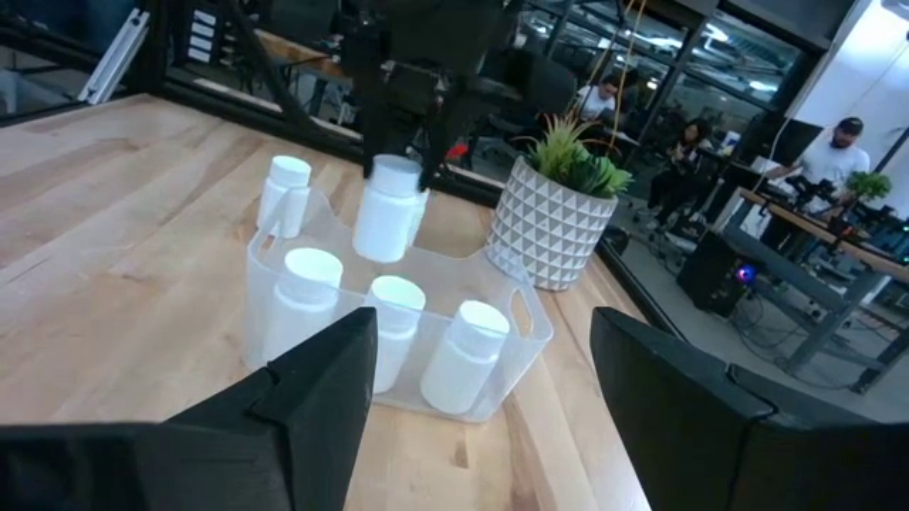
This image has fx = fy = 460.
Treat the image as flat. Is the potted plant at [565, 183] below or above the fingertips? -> above
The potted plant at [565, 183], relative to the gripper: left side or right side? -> right
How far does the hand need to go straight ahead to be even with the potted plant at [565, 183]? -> about 42.4 cm
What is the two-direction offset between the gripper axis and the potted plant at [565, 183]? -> 12.0 cm right, then 5.3 cm down
